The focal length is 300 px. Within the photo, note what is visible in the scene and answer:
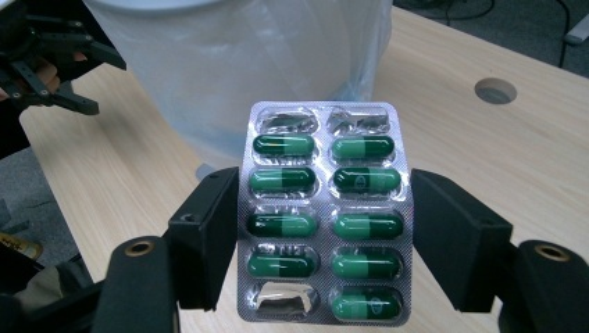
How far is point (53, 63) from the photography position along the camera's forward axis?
373 millimetres

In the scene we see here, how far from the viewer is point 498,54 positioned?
421 mm

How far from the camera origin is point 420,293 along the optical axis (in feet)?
0.913

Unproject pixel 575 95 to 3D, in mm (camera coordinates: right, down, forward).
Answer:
(346, -89, 367)

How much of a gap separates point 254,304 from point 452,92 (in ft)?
1.337

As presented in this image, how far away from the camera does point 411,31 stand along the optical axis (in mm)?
474

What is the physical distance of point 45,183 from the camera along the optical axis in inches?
52.60

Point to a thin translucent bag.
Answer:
(278, 77)

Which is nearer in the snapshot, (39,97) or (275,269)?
(275,269)

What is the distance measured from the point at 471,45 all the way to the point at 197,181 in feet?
1.411

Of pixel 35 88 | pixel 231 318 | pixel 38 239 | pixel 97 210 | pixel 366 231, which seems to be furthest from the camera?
pixel 38 239

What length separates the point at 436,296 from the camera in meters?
0.275

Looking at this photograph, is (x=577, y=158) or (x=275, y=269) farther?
(x=577, y=158)

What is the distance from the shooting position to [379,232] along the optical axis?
0.081 meters

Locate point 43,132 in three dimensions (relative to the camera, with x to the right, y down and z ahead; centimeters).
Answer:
(-40.1, -5.6, 48.0)

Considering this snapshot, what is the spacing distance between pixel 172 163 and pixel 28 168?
1.470 meters

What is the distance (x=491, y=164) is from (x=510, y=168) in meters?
0.019

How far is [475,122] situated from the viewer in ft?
1.205
